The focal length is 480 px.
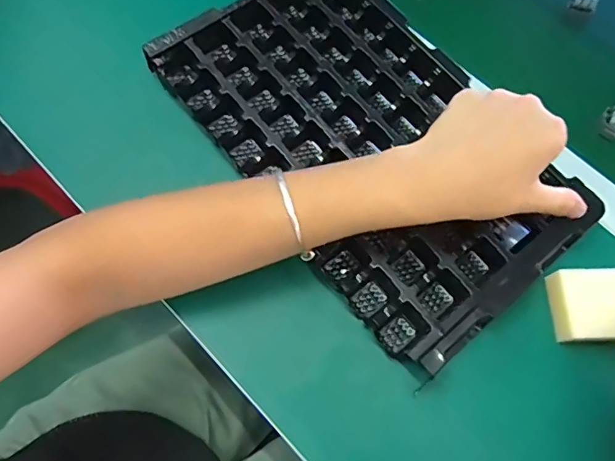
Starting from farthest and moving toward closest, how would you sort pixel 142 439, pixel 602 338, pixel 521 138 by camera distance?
pixel 142 439
pixel 602 338
pixel 521 138

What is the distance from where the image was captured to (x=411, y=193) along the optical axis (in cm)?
30.5

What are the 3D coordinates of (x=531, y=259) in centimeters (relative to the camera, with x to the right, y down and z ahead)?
(16.6, 2.1, 35.0)

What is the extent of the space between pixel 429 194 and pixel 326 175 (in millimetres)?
67

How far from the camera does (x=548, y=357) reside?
0.359 metres

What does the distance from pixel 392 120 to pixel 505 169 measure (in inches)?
5.61

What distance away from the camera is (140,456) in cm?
43.0

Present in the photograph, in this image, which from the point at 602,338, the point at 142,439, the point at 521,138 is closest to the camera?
the point at 521,138

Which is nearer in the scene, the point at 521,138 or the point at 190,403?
the point at 521,138

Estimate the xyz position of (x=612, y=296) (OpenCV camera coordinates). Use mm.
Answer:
(222, 47, 343)

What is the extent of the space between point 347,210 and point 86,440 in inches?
12.17

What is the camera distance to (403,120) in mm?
420

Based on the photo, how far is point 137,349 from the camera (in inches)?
21.02

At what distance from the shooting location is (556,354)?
0.358 metres

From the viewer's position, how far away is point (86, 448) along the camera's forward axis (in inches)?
16.57

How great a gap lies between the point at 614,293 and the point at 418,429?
17.4 centimetres

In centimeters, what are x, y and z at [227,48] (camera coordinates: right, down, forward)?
(-7.3, -16.9, 44.2)

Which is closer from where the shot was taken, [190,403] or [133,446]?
[133,446]

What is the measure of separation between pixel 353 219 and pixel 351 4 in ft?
0.861

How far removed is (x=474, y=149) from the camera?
304 mm

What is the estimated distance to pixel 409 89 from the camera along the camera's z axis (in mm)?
401

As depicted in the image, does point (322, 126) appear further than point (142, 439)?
No

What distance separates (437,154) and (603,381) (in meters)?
0.204
